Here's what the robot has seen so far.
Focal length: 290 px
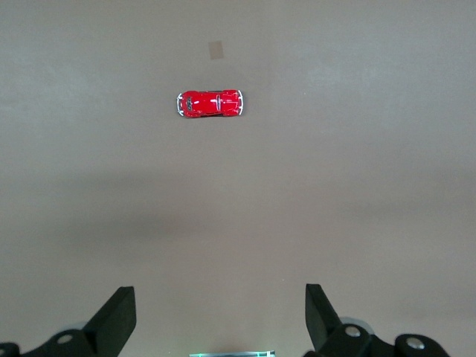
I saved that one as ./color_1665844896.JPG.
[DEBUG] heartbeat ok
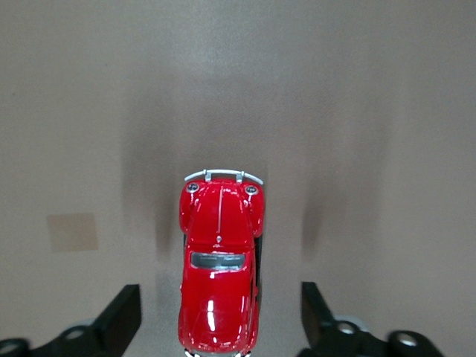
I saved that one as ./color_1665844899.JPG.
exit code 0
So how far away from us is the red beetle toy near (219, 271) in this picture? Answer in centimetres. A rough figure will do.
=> 14 cm.
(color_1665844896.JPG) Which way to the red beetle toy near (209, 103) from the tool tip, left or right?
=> Left.
